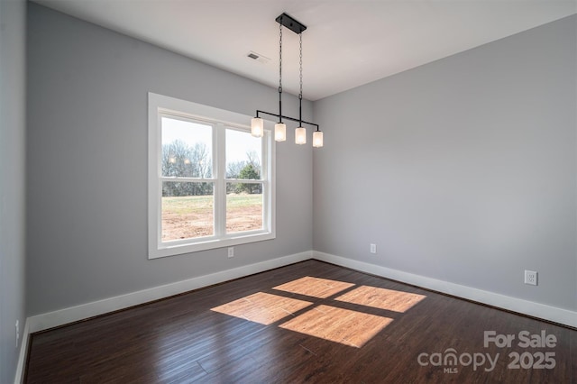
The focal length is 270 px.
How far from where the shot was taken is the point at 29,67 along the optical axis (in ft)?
7.73

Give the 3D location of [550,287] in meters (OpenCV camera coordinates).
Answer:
(2.57, 0.93, 2.63)

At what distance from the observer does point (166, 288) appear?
3160mm

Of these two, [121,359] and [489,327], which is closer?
[121,359]

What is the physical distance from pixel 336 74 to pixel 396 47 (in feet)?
2.99

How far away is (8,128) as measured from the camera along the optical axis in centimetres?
152

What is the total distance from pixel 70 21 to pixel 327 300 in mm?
3889

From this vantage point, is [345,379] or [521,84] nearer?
[345,379]

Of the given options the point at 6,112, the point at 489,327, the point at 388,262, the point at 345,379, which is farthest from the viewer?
the point at 388,262

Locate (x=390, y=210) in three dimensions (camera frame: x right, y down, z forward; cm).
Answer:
(148, 27, 386)

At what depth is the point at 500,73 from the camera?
2918 mm

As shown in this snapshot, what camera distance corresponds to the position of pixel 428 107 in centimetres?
349

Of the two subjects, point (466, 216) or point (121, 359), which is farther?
point (466, 216)

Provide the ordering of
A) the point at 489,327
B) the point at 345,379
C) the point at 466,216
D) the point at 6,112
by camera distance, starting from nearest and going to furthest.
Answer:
1. the point at 6,112
2. the point at 345,379
3. the point at 489,327
4. the point at 466,216

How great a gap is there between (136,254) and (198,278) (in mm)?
822

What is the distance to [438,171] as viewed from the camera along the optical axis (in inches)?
134

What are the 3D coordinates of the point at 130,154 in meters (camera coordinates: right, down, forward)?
(-1.73, -0.41, 2.92)

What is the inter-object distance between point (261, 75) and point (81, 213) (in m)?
2.78

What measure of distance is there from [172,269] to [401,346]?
2.57 meters

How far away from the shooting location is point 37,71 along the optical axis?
94.3 inches

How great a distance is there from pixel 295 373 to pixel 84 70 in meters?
3.30

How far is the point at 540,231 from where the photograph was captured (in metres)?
2.68

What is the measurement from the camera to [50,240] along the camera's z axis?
8.07 feet
